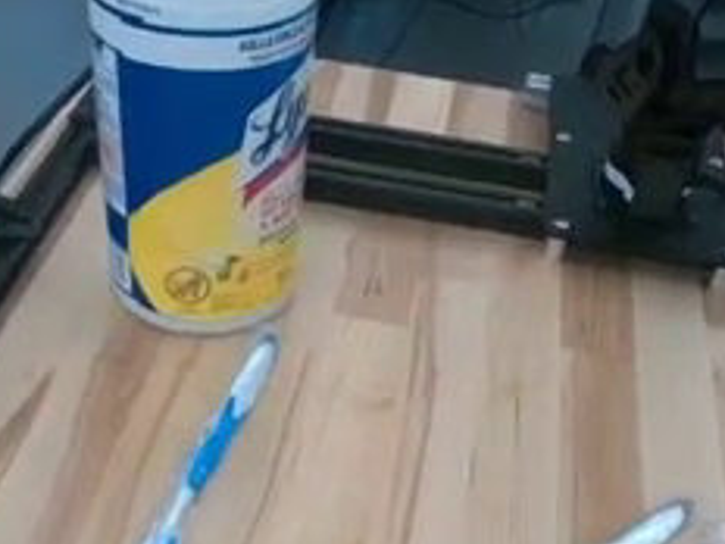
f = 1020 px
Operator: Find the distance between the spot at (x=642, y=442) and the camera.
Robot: The depth is 53.1 cm.
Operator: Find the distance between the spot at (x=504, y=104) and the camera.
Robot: The depth is 79.3 cm.
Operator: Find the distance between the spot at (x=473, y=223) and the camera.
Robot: The depth is 66.5 cm.
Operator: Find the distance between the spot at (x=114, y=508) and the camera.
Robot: The depth is 46.2 cm.
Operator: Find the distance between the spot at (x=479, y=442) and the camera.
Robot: The depth is 51.9 cm.
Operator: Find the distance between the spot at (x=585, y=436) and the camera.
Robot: The depth is 53.1 cm.
